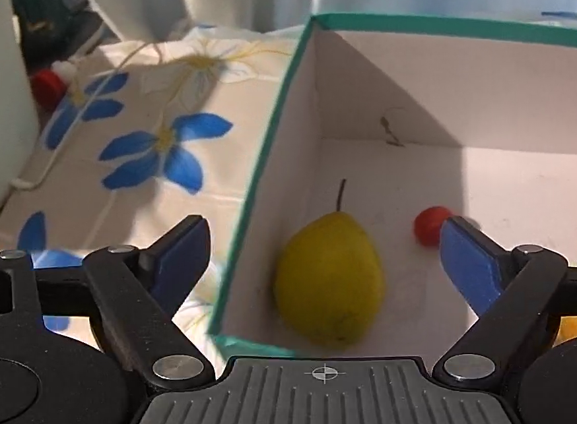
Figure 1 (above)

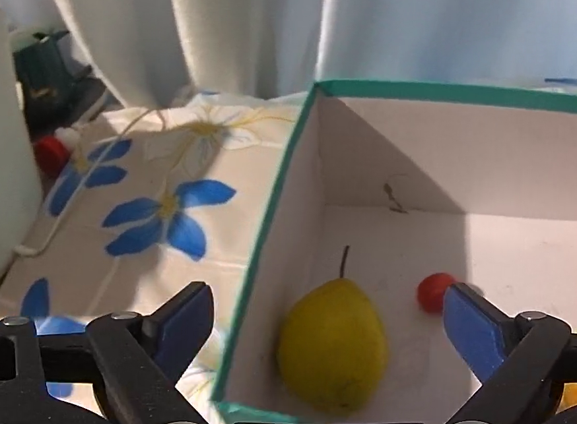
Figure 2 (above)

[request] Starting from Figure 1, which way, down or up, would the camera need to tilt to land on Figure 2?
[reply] up
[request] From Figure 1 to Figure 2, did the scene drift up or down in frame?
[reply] down
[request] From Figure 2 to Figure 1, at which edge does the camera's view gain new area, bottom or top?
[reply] bottom
